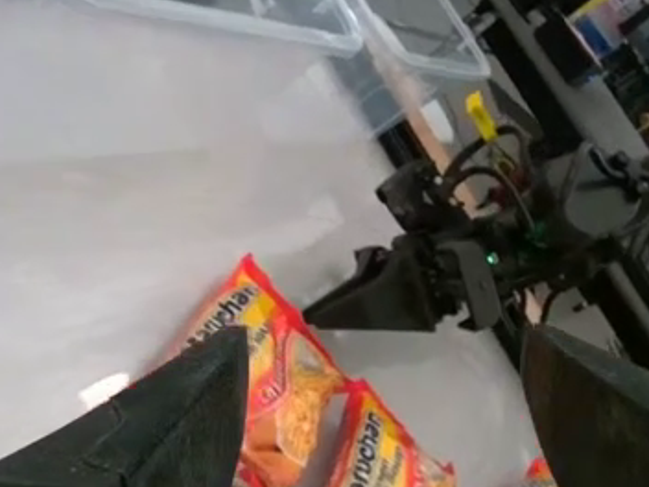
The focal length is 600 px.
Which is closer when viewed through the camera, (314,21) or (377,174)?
(314,21)

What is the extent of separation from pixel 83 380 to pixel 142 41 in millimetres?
172

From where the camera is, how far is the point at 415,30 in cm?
66.8

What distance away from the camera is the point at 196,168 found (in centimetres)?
45.2

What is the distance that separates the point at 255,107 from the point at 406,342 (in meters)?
0.245

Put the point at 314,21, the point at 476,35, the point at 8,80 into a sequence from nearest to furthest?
the point at 8,80, the point at 314,21, the point at 476,35

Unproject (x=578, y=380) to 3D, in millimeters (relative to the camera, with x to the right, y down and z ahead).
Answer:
(36, 20, 84)

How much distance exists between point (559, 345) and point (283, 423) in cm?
26.0

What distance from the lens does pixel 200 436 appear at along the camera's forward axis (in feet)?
0.259

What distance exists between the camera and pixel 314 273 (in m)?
0.490

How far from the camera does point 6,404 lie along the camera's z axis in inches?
10.83

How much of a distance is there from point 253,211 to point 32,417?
0.238 m

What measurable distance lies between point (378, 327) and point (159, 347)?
145mm

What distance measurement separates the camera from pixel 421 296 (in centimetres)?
40.9

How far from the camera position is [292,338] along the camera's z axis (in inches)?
15.34

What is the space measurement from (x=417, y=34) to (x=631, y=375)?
25.24 inches

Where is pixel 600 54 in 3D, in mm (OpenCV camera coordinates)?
(501, -343, 1079)

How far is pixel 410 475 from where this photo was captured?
389mm

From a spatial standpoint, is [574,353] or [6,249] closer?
[574,353]

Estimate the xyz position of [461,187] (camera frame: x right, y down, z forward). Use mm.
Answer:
(106, -43, 460)

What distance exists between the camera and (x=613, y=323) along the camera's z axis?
3.241 feet

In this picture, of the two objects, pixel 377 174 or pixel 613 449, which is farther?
pixel 377 174

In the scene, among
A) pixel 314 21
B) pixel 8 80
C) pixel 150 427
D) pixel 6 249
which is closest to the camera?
pixel 150 427
